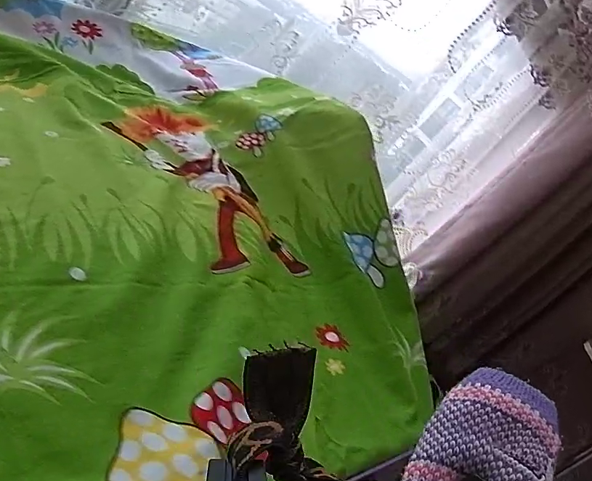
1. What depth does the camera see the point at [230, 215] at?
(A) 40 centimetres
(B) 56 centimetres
(A)
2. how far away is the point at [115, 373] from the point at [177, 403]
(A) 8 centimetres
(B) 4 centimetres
(B)
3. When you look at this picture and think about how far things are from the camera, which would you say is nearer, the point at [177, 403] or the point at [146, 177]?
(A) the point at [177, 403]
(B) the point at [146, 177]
(A)
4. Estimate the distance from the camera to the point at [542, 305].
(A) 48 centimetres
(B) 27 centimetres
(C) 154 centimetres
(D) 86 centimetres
(C)
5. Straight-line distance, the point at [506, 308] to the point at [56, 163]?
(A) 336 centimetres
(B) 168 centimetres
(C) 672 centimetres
(B)
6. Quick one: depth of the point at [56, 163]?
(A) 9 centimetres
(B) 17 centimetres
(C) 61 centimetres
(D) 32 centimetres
(D)
